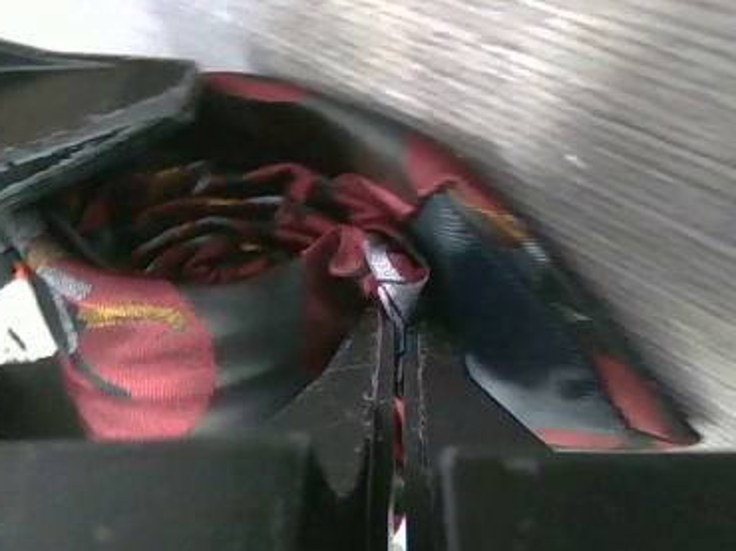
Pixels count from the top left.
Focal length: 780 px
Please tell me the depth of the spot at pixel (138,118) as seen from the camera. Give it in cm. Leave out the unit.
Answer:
14.0
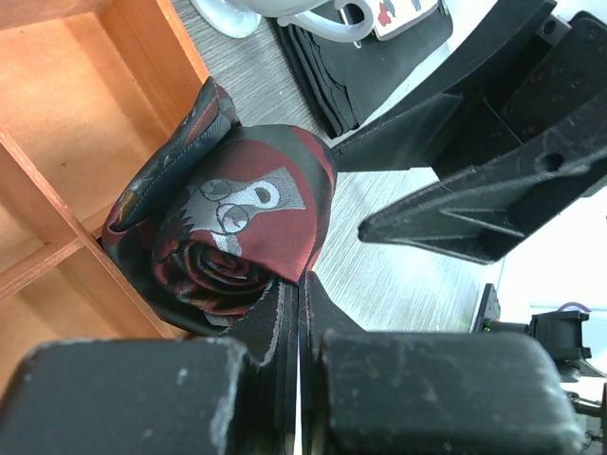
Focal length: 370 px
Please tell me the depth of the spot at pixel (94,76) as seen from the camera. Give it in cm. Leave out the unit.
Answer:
17.5
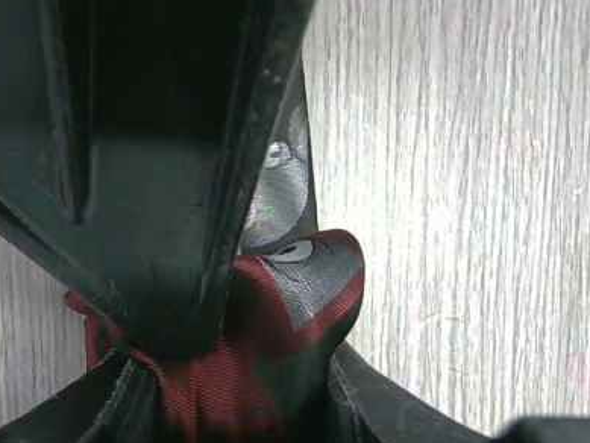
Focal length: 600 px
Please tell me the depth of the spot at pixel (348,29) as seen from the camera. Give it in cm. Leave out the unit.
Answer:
16.3
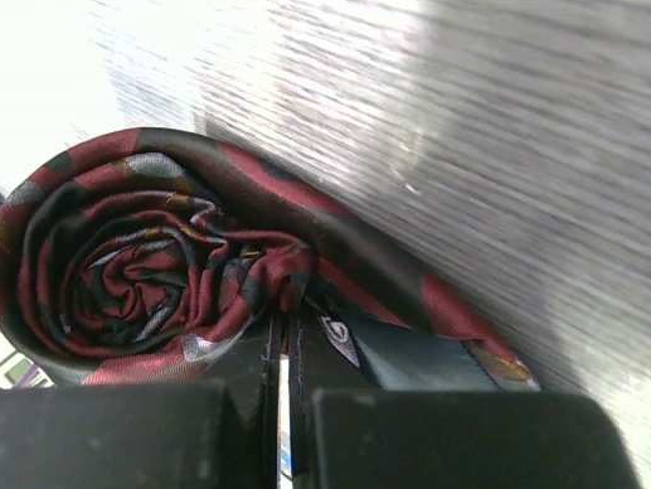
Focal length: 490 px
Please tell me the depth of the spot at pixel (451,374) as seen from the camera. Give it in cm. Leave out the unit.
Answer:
10.1
